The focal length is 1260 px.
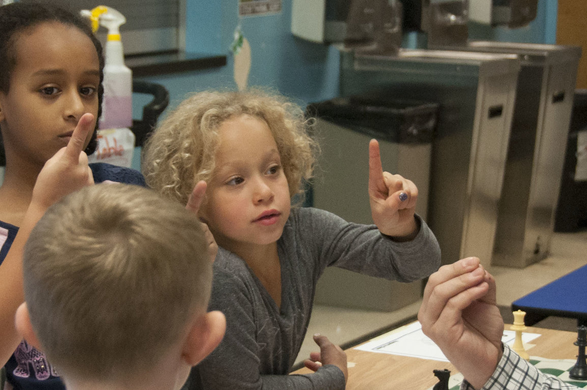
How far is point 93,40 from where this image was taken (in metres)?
2.36

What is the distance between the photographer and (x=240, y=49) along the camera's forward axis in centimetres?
526

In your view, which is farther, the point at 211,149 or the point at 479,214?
the point at 479,214

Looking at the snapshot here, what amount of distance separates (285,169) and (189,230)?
1.30 metres

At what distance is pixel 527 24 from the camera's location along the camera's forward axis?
24.1ft

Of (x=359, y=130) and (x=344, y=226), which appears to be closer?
(x=344, y=226)

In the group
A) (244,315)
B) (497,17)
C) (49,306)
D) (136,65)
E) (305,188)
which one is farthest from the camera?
(497,17)

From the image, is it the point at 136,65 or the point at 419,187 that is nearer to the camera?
the point at 136,65

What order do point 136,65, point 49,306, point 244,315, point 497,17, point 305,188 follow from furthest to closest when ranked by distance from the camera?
point 497,17
point 305,188
point 136,65
point 244,315
point 49,306

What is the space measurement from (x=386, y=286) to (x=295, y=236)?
10.3ft

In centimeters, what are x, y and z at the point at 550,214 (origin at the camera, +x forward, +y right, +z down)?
(663, 136, 11)

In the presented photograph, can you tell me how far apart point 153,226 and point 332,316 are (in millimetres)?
4379

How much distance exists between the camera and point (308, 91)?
5723mm

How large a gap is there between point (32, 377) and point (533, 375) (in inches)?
33.5

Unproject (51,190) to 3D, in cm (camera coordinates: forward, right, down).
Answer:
(160, -31, -1)

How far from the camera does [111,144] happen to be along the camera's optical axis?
13.3 feet

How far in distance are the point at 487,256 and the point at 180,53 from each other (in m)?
1.94

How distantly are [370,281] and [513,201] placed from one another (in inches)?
48.5

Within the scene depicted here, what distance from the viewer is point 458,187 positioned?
5.84 meters

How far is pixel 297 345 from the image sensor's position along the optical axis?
7.56 feet

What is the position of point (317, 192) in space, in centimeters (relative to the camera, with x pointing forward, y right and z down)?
(562, 11, -1)

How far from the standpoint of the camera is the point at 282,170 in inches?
93.9

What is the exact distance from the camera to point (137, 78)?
15.4 feet
